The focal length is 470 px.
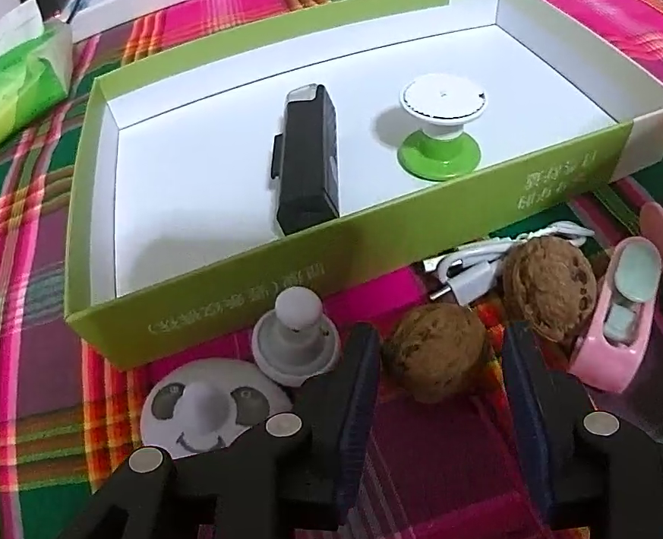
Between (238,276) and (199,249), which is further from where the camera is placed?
(199,249)

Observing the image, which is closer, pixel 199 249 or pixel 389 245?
pixel 389 245

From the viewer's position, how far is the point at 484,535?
0.106m

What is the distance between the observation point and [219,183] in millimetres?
197

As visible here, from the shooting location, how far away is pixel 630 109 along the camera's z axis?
0.175m

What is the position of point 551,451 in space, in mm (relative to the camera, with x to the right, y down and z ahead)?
(36, 33, 70)

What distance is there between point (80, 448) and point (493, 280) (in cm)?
15.3

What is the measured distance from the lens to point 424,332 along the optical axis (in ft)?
0.384

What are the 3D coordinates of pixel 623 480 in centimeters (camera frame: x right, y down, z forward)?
(4.3, 3.5, 5.8)

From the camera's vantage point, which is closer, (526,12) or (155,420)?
(155,420)

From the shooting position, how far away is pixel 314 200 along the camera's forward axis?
0.491ft

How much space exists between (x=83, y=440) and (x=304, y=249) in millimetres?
104

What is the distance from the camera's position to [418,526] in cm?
11.2

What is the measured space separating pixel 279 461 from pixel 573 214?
0.143 meters

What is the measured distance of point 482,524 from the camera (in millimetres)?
108

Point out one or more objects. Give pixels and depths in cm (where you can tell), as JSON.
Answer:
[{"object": "green-based white knob", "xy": [440, 132], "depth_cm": 16.6}, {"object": "smiley disc", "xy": [205, 410], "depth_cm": 11.4}, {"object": "grey knob", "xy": [295, 337], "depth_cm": 12.9}, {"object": "white cable", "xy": [478, 266]}, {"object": "green-and-white box", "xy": [258, 299], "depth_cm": 14.2}]

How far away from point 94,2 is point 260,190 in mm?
314

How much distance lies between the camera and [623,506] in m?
0.053
